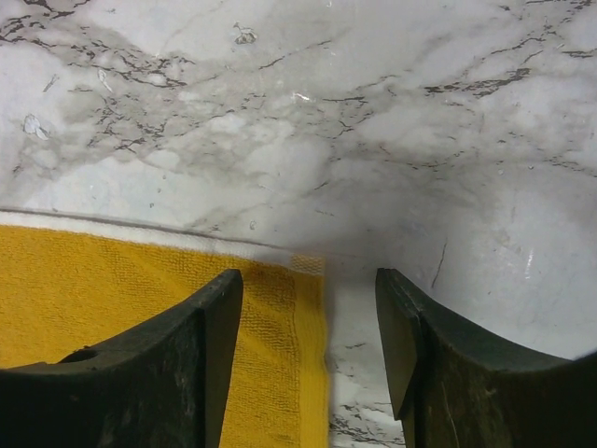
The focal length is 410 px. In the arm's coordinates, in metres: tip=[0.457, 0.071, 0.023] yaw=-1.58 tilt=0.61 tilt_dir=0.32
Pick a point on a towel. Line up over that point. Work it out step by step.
Towel: at (47, 282)
Spot straight below the gripper: (315, 268)
Gap right in the image: about -0.130 m
Gap up in the image: about -0.018 m
Image right, in the arm's axes = (cos(yaw), sin(yaw)) = (cos(-1.58), sin(-1.58)) = (-0.009, -1.000)
Image up, in the arm's axes = (-sin(yaw), cos(yaw)) = (1.000, -0.009)
Move = gap right * image right + gap up * image up = -0.130 * (-0.009, -1.000) + (-0.018) * (1.000, -0.009) = (-0.017, 0.130) m
Goal = tip + move = (0.457, 0.071) + (-0.017, 0.130) = (0.440, 0.201) m
Distance to move = sqrt((-0.017)^2 + 0.130^2) = 0.131 m
Already lined up (within 0.02 m)? 0.131 >= 0.02, so no
